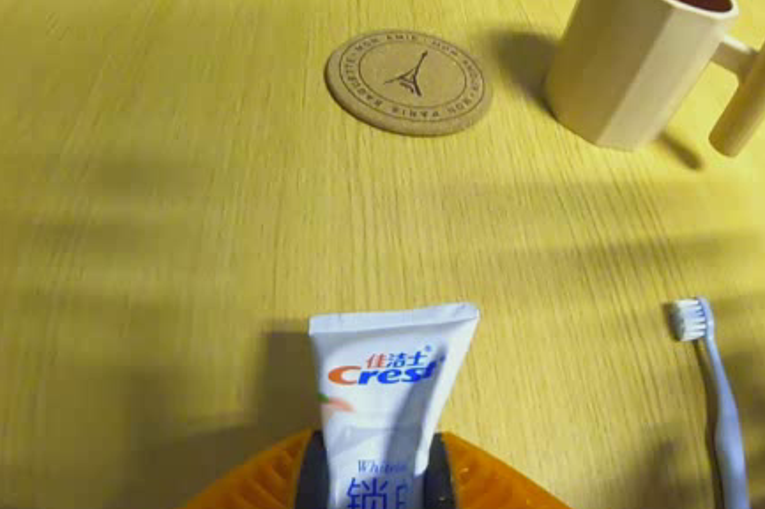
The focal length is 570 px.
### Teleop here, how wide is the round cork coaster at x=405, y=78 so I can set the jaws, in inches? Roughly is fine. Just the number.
3

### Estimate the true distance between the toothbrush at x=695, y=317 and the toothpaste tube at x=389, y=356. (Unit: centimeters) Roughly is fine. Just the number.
16

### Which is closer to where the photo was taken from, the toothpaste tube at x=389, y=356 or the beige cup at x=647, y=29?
toothpaste tube

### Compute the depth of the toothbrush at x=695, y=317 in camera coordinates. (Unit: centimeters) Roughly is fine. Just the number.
21

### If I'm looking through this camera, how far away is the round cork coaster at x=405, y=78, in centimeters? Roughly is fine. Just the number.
30

